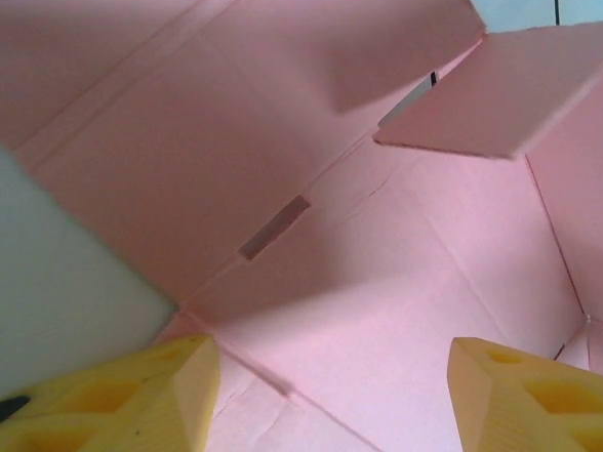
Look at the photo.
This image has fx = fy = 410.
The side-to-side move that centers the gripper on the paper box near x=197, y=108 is 0.032 m to the left.
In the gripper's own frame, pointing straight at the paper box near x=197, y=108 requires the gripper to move up.
